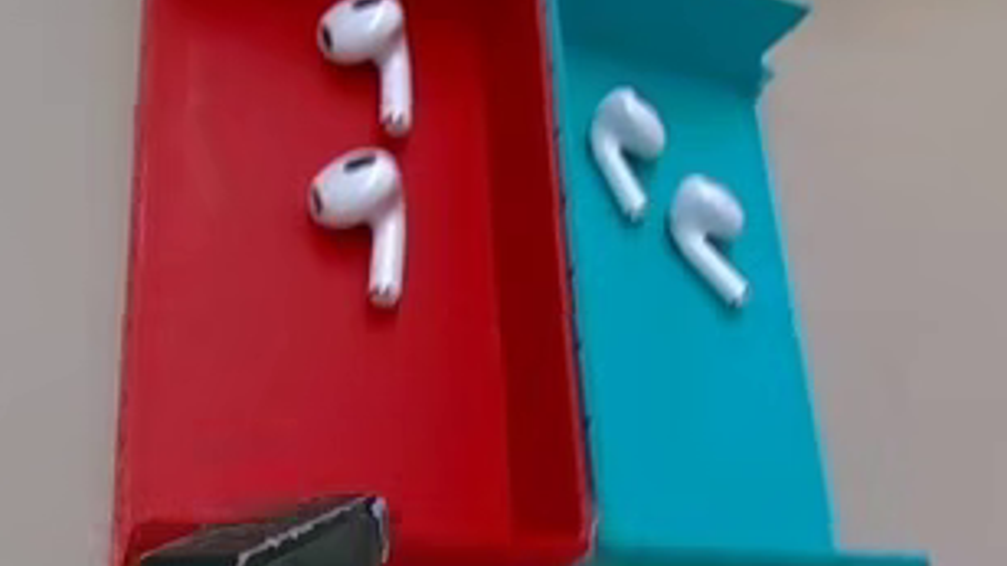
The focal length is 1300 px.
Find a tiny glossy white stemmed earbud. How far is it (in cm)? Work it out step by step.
Pixel: (704, 207)
Endpoints: (705, 177), (710, 285)
Apparent size = sqrt((710 - 705)^2 + (285 - 177)^2) = 108 px
Real size ≈ 2.5 cm
Depth = focal length * real size / apparent size = 1300 * 2.5 / 108 = 30.1 cm
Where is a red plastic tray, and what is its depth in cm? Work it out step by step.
Pixel: (269, 387)
Endpoints: (135, 200), (560, 225)
Apparent size = sqrt((560 - 135)^2 + (225 - 200)^2) = 426 px
Real size ≈ 8.0 cm
Depth = focal length * real size / apparent size = 1300 * 8.0 / 426 = 24.4 cm
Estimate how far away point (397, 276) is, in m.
0.256
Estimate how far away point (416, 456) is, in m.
0.246
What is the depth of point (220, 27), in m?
0.267
